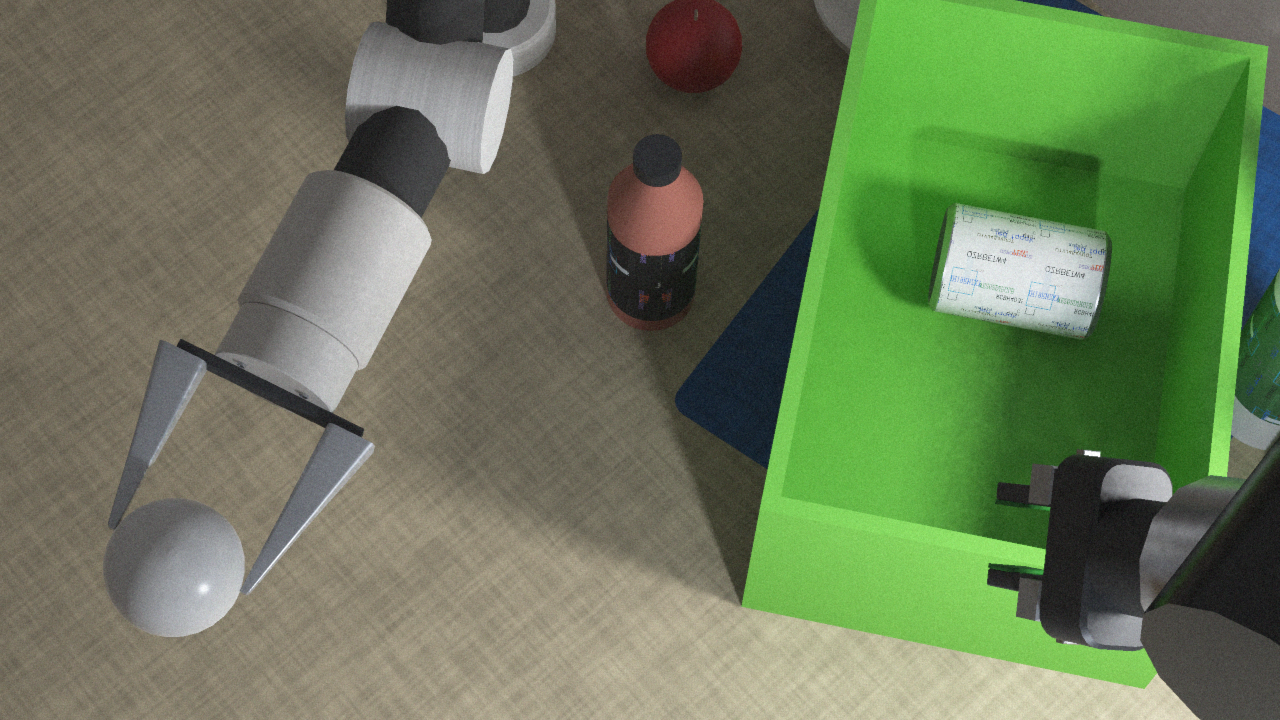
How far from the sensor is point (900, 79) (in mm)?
1460

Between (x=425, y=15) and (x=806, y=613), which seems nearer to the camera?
(x=425, y=15)

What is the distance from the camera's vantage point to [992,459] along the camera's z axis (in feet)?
4.643

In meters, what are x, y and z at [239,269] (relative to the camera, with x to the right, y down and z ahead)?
(-0.276, -0.062, 1.470)

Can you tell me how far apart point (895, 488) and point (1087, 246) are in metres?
0.203

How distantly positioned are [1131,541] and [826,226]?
16.42 inches

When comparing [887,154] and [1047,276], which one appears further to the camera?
[887,154]

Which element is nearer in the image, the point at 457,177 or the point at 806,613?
the point at 806,613

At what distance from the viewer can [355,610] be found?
1366 mm

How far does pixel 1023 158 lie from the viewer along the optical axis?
1.515 meters

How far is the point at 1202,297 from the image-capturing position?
1.360 meters

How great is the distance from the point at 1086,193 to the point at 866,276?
0.172 metres

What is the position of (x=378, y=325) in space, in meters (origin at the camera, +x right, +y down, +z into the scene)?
(-0.130, -0.017, 1.064)

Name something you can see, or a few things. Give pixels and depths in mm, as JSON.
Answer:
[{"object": "ball", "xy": [173, 567], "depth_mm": 993}]

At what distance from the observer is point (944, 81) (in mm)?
1451

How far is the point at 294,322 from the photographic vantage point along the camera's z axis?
103.8 centimetres

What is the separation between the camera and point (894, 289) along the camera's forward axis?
1.469 metres

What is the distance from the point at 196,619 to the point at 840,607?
469 millimetres
